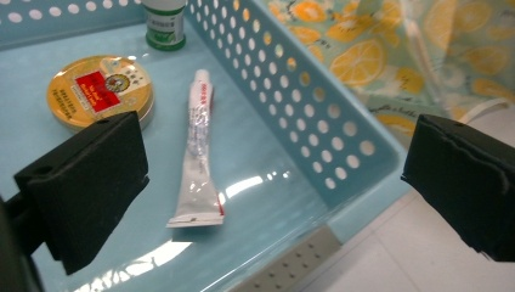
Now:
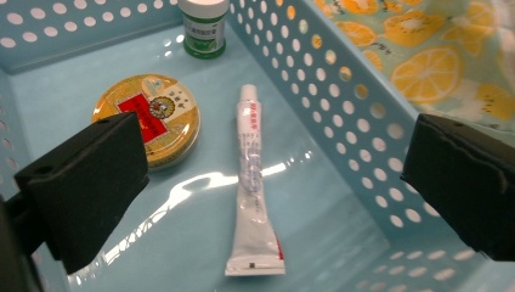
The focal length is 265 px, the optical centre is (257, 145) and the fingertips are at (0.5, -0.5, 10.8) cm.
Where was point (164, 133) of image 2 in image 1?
[117, 104]
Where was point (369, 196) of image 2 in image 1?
[308, 165]
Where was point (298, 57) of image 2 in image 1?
[254, 54]
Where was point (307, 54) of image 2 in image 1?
[261, 50]
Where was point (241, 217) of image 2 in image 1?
[185, 178]
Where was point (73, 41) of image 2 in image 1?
[37, 30]
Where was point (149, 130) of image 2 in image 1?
[103, 101]
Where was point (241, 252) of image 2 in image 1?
[184, 209]
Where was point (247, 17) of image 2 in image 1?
[203, 15]
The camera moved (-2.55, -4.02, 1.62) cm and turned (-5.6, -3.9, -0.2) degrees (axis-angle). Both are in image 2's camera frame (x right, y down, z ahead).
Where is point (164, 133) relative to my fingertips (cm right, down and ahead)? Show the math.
Match in image 1: (117, 104)
Lens distortion: small
Corrected for the turn = (117, 104) rotated by (5.6, 3.9, 0.2) degrees = (137, 78)
Shift in y = 78 − 133 = -55 px
Pixels from centre = 78 − 145 = -67 px
Depth = (focal length × move down − pixels from centre × move ahead) ÷ shift = (265 × (-4.02) − (-67) × 1.62) ÷ (-55) = (-1065.3 − (-108.54)) ÷ (-55) = -956.76 ÷ (-55) = 17.4 cm
Right of the camera = (x − centre x) × depth ÷ focal length = (164 − 257) × 17.4 ÷ 265 = -6.1 cm
Down from the camera = (y − centre y) × depth ÷ focal length = (133 − 145) × 17.4 ÷ 265 = -0.8 cm
Offset = (right, down, depth) − fingertips = (-6.1, -0.8, 17.4) − (0.5, -0.5, 10.8) = (-6.6, -0.3, 6.6) cm
Would the fingertips close on that exact spot? no
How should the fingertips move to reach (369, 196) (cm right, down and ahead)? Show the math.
Match in image 1: (308, 165)
Lens distortion: small
Corrected for the turn = (308, 165) rotated by (5.6, 3.9, 0.2) degrees = (327, 139)
Shift in y = 139 − 196 = -57 px
Pixels from centre = 139 − 145 = -6 px
Depth = (focal length × move down − pixels from centre × move ahead) ÷ shift = (265 × (-4.02) − (-6) × 1.62) ÷ (-57) = (-1065.3 − (-9.72)) ÷ (-57) = -1055.58 ÷ (-57) = 18.5 cm
Right of the camera = (x − centre x) × depth ÷ focal length = (369 − 257) × 18.5 ÷ 265 = 7.8 cm
Down from the camera = (y − centre y) × depth ÷ focal length = (196 − 145) × 18.5 ÷ 265 = 3.6 cm
Offset = (right, down, depth) − fingertips = (7.8, 3.6, 18.5) − (0.5, -0.5, 10.8) = (7.3, 4.1, 7.7) cm
Would the fingertips close on that exact spot? no
